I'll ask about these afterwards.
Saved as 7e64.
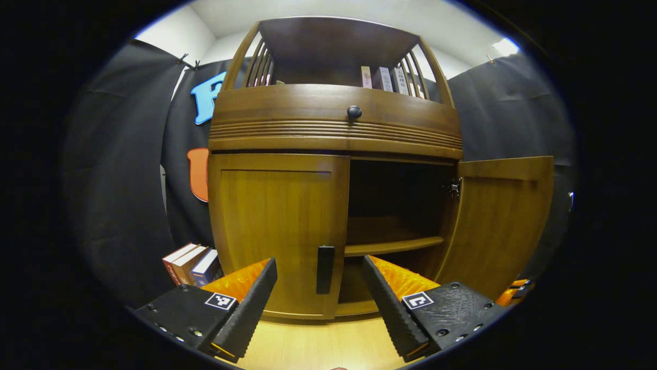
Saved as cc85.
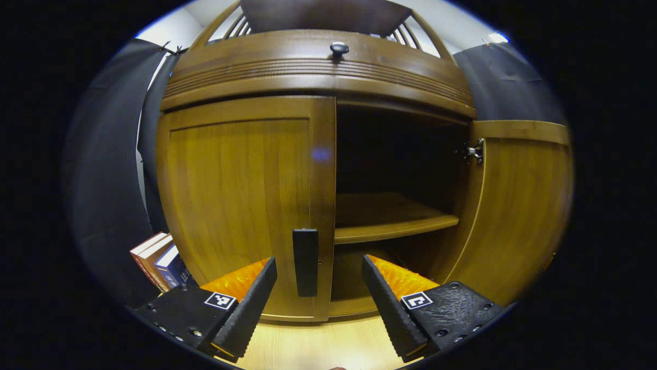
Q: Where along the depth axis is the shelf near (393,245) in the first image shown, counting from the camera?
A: 34.8 cm
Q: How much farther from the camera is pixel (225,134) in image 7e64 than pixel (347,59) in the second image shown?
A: 8.5 cm
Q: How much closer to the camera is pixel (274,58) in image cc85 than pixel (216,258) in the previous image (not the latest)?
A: 23.0 cm
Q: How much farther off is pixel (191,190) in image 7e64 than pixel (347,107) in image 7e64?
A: 34.6 cm
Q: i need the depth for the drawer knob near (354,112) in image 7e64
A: 27.9 cm
